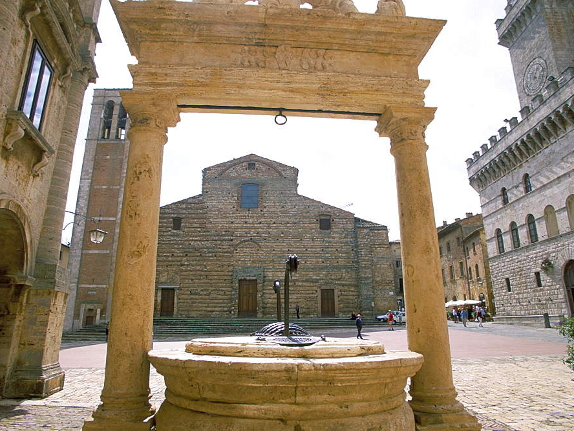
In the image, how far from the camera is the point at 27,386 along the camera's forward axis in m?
6.70

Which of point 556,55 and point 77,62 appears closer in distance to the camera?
point 77,62

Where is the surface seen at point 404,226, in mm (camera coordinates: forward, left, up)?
(4621, -1430, -139)

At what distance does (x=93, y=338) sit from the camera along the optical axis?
20966 mm

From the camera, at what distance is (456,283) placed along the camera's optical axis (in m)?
39.4

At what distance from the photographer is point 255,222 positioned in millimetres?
30771

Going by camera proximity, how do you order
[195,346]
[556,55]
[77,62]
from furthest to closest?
[556,55], [77,62], [195,346]

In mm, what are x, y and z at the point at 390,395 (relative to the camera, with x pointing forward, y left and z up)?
(3451, -940, -1647)

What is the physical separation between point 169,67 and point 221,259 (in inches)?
1011

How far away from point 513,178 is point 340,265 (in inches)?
529

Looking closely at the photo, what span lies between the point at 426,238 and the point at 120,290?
3521 millimetres

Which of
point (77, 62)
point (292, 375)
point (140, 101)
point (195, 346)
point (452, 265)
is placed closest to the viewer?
point (292, 375)

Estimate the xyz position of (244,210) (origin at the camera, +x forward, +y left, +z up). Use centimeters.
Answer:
(3119, 357, 40)

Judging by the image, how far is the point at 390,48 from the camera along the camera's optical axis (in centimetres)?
505

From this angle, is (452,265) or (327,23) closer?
(327,23)

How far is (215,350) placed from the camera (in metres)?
3.50

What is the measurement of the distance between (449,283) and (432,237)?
40340 mm

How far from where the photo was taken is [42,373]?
6.91 m

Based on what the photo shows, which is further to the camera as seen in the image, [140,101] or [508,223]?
[508,223]

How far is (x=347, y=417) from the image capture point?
3.15m

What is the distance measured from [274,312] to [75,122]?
73.4ft

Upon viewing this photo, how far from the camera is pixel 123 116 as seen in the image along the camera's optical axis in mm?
28482

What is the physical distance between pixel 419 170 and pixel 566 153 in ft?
69.3
